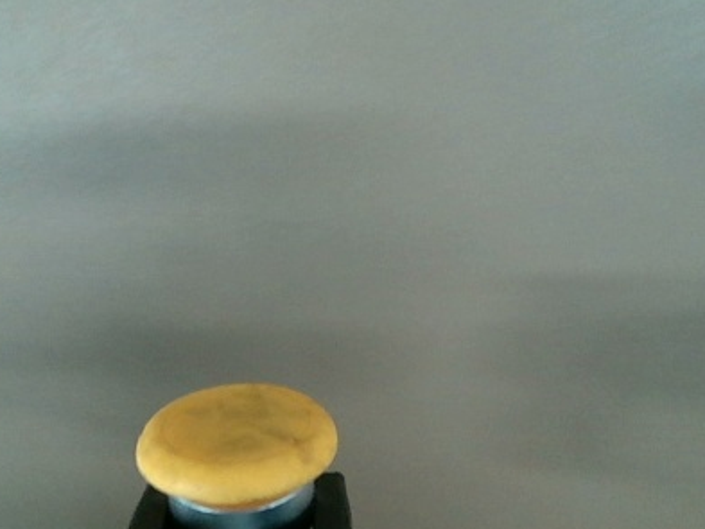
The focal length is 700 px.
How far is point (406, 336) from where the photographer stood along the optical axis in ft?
0.948

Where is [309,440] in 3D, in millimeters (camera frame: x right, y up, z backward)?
(-9, -35, -137)

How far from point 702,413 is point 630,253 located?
7.0 centimetres

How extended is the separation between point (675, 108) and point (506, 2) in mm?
70

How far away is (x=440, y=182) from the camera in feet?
0.886

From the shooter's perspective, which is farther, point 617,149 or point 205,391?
point 617,149

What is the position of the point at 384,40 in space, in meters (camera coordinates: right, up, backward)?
(0.012, 0.083, -0.259)

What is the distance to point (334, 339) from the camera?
0.294 m

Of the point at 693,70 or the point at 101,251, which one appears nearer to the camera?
the point at 693,70

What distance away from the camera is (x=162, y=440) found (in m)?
0.136

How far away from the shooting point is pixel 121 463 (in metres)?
0.326

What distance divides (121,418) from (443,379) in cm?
15.1

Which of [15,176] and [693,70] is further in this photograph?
[15,176]

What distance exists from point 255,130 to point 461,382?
5.23 inches

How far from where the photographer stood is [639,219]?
0.263m

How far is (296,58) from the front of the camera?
0.266m

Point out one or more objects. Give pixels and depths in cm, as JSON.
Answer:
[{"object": "button", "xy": [235, 445], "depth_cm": 13.5}]

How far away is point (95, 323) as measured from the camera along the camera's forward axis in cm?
30.9
